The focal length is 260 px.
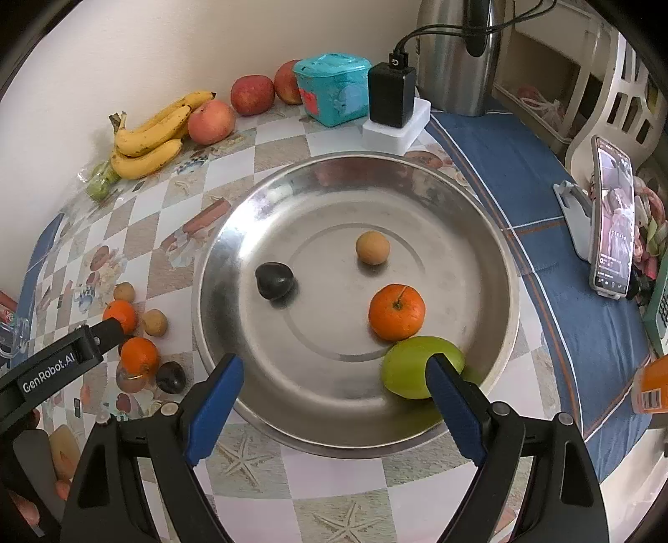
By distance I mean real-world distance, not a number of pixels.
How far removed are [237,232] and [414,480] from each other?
0.767 feet

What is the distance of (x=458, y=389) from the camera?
3.10 inches

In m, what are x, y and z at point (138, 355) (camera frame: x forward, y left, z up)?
(0.160, 0.159, -0.055)

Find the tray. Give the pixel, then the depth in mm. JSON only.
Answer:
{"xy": [234, 250], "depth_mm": 201}

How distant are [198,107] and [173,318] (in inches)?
13.12

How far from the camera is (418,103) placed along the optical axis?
0.817 feet

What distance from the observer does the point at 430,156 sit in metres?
0.245

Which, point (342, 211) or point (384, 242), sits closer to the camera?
point (384, 242)

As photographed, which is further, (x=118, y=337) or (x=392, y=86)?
(x=392, y=86)

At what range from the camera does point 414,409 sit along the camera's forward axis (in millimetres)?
144

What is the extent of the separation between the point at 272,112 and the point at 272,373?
372 millimetres

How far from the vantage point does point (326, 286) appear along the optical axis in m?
0.197

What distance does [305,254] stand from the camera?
210 mm

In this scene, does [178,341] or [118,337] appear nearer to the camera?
[118,337]

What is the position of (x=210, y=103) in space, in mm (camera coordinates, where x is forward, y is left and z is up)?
(265, 174, 262)

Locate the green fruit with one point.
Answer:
(421, 365)

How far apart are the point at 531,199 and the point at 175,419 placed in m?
0.339

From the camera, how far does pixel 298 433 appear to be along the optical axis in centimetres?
12.9

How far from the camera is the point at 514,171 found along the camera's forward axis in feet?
0.749
